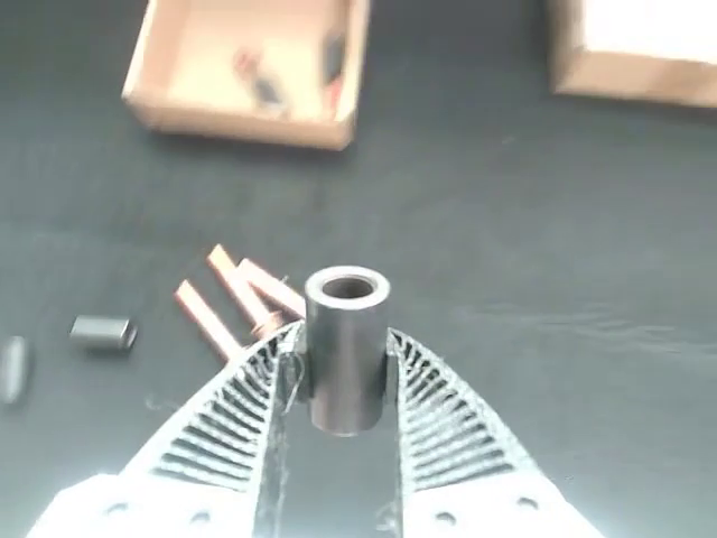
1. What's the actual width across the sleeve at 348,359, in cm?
1.8 cm.
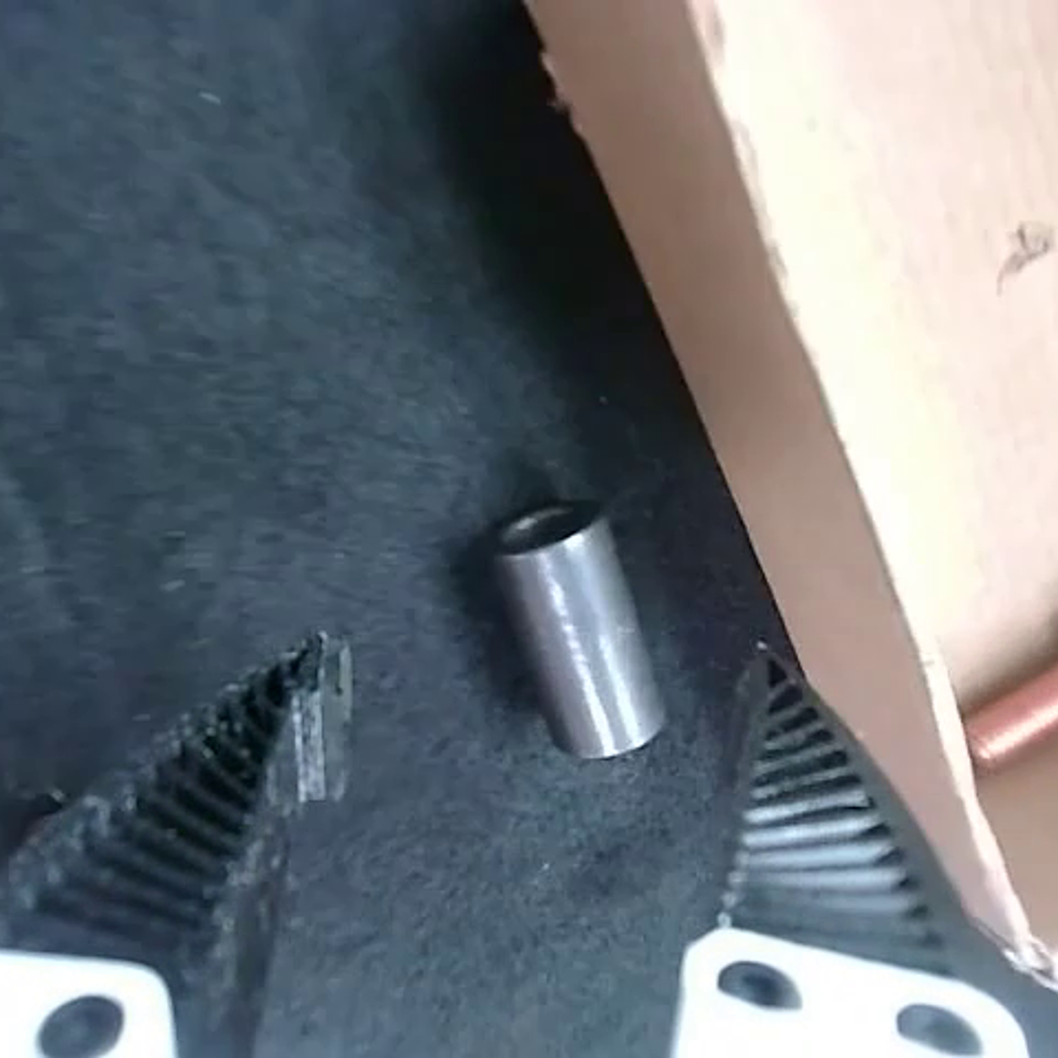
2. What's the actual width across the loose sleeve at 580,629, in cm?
2.0 cm.
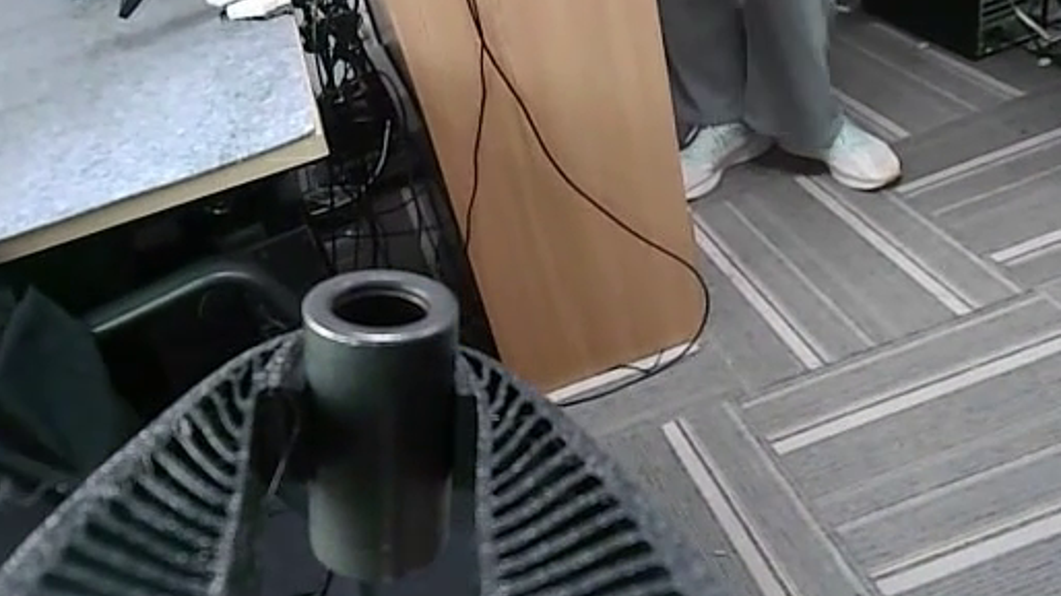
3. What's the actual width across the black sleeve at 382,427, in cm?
2.1 cm.
